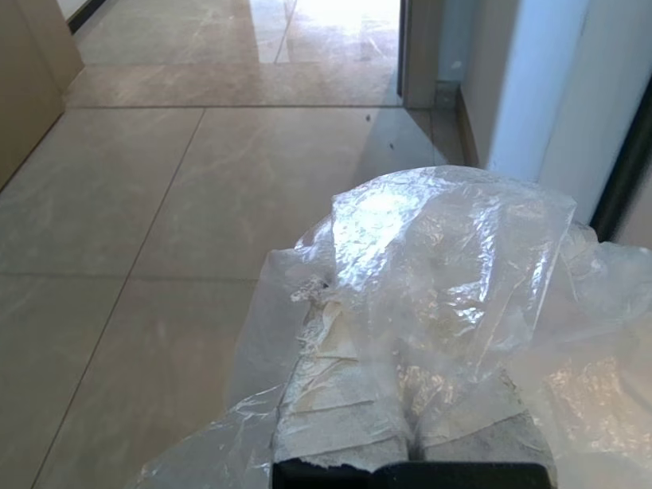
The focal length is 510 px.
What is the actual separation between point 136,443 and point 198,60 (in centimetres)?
124.3

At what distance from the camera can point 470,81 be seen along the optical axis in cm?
118.9

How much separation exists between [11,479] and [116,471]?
0.507 ft

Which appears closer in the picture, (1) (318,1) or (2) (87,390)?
(2) (87,390)

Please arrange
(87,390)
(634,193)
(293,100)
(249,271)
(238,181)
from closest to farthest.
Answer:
(634,193) < (87,390) < (249,271) < (238,181) < (293,100)

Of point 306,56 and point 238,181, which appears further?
point 306,56

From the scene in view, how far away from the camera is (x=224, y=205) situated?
1144mm

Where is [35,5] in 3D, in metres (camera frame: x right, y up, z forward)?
(-0.778, 0.638, 1.385)

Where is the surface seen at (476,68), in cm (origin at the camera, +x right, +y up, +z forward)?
(33.3, 39.1, 113.0)

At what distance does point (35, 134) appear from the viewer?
1336mm

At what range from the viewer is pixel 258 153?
127.2 centimetres

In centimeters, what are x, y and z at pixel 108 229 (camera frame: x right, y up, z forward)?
(-46.7, 3.1, 111.1)

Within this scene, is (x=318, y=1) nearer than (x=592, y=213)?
No

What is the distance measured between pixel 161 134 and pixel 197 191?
0.906ft

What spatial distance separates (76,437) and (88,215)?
526 millimetres

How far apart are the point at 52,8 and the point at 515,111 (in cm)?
134.1

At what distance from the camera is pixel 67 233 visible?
1.111m

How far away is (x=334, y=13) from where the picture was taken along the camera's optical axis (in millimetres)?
1832

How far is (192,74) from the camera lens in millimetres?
1575

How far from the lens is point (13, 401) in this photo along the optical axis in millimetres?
837

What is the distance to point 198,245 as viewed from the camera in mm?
1060

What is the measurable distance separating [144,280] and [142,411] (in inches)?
10.97

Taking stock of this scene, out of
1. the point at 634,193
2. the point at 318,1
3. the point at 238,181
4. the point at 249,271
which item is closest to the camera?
the point at 634,193
